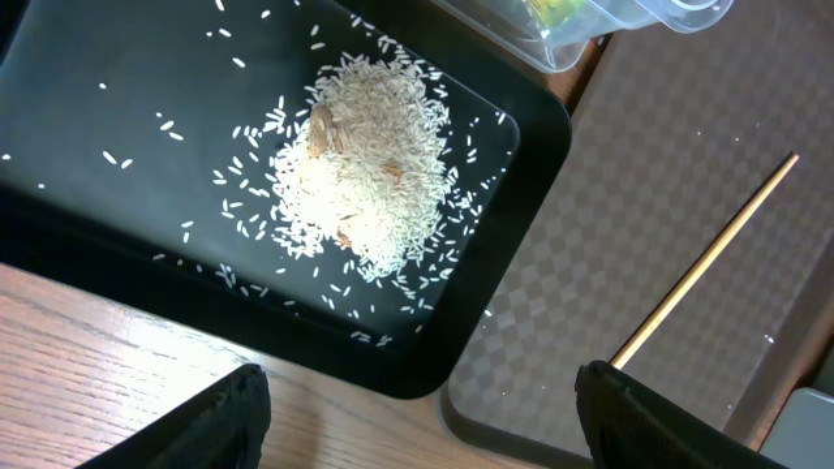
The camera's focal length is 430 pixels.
forward end effector travel left to the black tray at (87, 227):
12.2 centimetres
the black tray at (87, 227) left or right of hand:
Left
